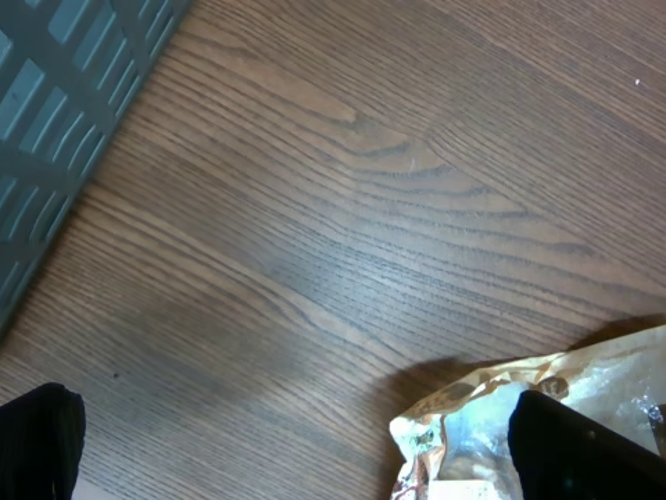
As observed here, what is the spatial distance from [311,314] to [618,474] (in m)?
0.225

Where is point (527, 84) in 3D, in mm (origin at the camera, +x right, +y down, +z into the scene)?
(132, -113, 320)

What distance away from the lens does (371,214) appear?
11.68 inches

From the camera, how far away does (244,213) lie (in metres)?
0.282

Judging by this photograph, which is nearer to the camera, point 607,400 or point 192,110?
point 192,110

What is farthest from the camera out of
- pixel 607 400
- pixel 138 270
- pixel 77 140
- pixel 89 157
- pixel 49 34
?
pixel 607 400

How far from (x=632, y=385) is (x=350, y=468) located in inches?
7.62

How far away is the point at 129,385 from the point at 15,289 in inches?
3.38

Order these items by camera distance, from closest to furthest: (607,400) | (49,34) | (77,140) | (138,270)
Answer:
(49,34) < (77,140) < (138,270) < (607,400)

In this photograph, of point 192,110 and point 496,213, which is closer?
point 192,110

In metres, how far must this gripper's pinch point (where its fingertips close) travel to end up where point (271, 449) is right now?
0.209

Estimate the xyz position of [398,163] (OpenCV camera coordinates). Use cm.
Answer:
(4.3, -5.7, 30.1)

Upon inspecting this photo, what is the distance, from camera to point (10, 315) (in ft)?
0.826

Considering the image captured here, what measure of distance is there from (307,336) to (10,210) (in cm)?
17.7

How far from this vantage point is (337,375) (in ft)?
0.949

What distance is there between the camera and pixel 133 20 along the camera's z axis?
19.7cm

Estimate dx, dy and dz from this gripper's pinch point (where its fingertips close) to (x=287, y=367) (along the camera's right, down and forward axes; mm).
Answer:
(-20, 40, 189)

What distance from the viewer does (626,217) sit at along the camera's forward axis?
0.329m

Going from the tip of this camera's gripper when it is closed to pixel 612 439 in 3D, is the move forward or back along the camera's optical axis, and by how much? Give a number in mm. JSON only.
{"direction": "back", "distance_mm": 20}

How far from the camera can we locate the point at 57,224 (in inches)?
9.70

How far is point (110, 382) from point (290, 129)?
194 millimetres

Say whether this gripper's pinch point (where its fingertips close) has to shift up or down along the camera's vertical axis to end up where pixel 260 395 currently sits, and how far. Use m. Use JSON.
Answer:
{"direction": "down", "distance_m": 0.057}

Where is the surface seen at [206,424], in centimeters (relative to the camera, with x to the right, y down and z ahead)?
(-7.9, 10.8, 27.4)

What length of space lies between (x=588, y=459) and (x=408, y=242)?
228 mm

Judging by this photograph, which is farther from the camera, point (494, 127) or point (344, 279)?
point (494, 127)

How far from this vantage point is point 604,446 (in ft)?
0.241

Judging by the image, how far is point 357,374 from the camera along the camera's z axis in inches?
11.48
